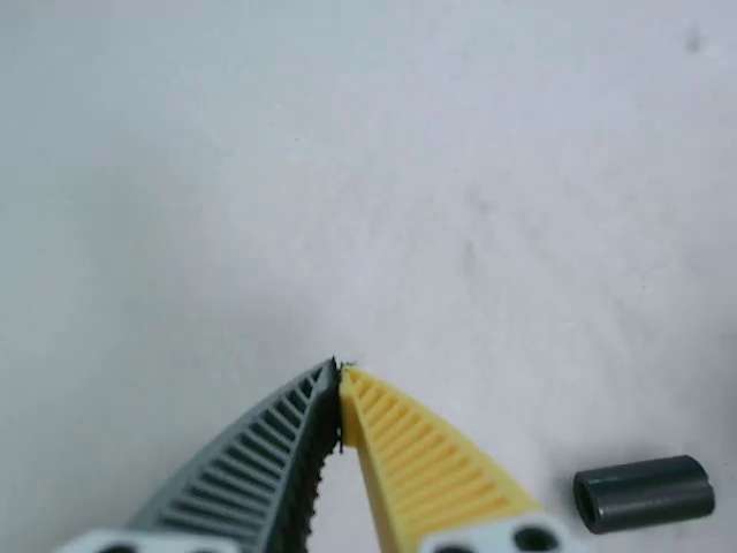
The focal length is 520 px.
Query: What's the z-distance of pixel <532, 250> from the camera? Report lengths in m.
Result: 0.203 metres, roughly.
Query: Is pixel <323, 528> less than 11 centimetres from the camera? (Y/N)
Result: N
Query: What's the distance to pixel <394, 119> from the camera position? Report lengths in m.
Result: That's 0.225 metres.
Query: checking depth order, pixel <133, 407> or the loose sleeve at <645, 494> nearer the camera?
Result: The loose sleeve at <645, 494>, by the look of it.
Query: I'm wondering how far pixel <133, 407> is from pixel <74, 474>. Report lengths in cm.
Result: I'd say 2.9 centimetres.
